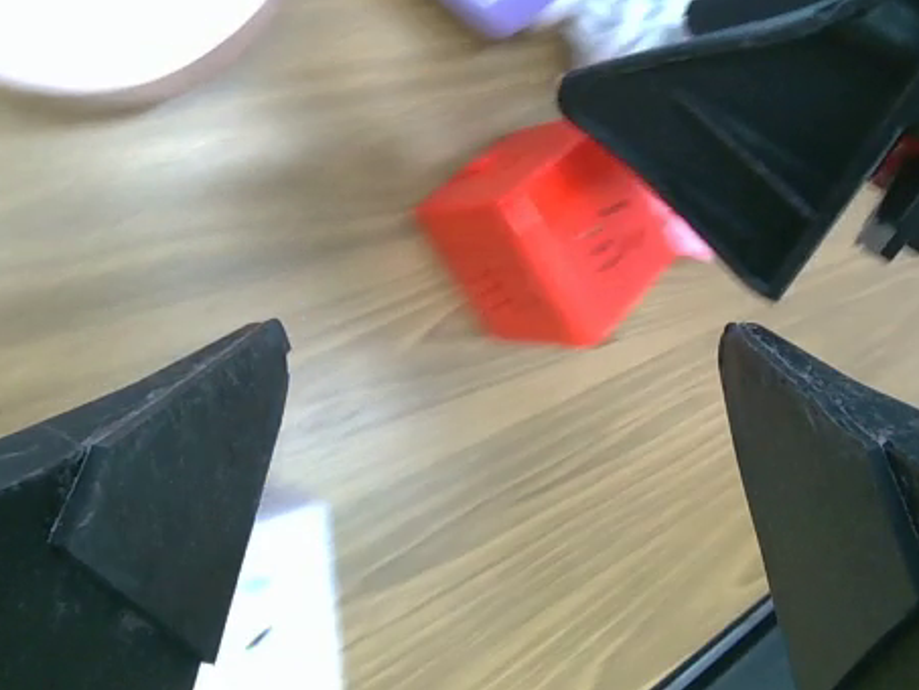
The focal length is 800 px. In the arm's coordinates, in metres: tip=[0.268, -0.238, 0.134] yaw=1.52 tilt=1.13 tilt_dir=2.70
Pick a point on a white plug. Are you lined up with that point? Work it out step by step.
White plug: at (278, 674)
Where the gripper would land, going straight down: (262, 337)
Gap right in the picture ≈ -0.014 m (as if seen from straight overhead; perspective puts the point's pixel right of the landing spot)
Gap up in the picture ≈ -0.081 m
Picture right, in the arm's axes = (cos(yaw), sin(yaw)) = (cos(1.52), sin(1.52)) = (0.051, 0.999)
Picture up, in the arm's axes = (-sin(yaw), cos(yaw)) = (-0.999, 0.051)
Move = gap right * picture right + gap up * picture up = -0.014 * (0.051, 0.999) + (-0.081) * (-0.999, 0.051) = (0.080, -0.018) m
New position = tip + move = (0.268, -0.238) + (0.080, -0.018) = (0.348, -0.256) m
Length of the move = sqrt(0.080^2 + (-0.018)^2) = 0.082 m
Lined up (within 0.02 m)? 0.082 >= 0.02, so no
